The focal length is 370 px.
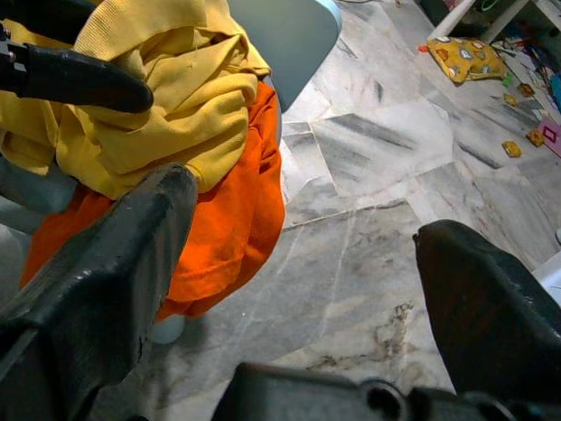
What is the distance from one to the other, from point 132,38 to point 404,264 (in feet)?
3.177

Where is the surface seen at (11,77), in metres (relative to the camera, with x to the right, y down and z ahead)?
(-0.125, -0.062, 0.168)

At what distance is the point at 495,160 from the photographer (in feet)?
4.582

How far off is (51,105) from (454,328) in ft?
0.948

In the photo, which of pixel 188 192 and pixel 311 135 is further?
pixel 311 135

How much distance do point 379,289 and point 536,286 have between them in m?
0.963

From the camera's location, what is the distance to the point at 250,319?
853 mm

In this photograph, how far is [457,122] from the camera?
1421 mm

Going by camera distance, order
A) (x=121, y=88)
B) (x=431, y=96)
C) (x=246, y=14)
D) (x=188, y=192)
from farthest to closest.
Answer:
1. (x=431, y=96)
2. (x=246, y=14)
3. (x=121, y=88)
4. (x=188, y=192)

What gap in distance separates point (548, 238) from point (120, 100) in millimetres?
1517

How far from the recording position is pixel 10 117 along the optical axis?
257 mm

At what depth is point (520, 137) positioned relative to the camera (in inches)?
59.61

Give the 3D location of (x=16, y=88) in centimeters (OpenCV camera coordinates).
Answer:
(-12.6, -5.9, 17.2)

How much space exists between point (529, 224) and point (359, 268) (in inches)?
29.22

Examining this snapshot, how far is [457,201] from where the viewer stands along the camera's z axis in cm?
123.7

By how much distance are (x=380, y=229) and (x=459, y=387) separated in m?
1.038

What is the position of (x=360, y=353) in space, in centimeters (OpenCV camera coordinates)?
(19.4, 34.7, 89.0)

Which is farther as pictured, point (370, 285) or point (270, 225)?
point (370, 285)

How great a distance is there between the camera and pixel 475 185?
1298 mm

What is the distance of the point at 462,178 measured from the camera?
4.240 ft

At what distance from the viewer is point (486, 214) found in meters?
1.253

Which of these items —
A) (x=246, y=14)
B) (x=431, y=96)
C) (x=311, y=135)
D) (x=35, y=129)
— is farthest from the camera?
(x=431, y=96)
